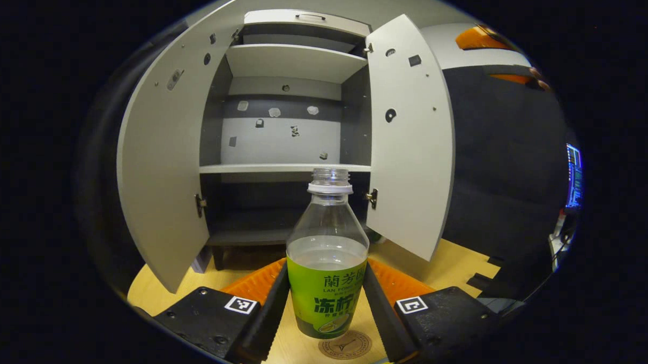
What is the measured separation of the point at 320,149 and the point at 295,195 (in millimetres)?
235

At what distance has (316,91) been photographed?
0.629m

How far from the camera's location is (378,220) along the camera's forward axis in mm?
429

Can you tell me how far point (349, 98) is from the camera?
597mm

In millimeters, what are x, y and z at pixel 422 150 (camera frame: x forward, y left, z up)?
(292, -192, 72)

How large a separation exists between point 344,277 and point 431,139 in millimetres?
300

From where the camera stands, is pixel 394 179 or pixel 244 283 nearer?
pixel 244 283

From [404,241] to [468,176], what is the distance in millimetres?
768

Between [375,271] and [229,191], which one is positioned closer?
[375,271]

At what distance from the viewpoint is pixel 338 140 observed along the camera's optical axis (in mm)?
701

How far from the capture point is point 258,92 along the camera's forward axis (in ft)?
1.835

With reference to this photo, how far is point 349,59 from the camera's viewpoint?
1.455 ft

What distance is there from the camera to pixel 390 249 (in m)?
0.518

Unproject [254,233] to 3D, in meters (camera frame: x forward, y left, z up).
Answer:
(0.418, 0.189, -0.158)

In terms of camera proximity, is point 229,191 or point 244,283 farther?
point 229,191

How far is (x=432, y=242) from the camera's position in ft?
0.842

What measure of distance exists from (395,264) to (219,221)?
56.7 cm
